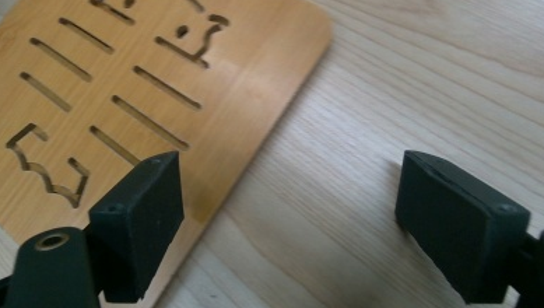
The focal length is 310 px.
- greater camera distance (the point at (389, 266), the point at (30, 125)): The point at (30, 125).
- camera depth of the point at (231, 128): 11 cm.
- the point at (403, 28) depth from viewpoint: 12 cm.
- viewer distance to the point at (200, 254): 11 cm.
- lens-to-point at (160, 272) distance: 10 cm.
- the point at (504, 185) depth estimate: 10 cm.
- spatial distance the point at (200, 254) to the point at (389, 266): 7 cm.
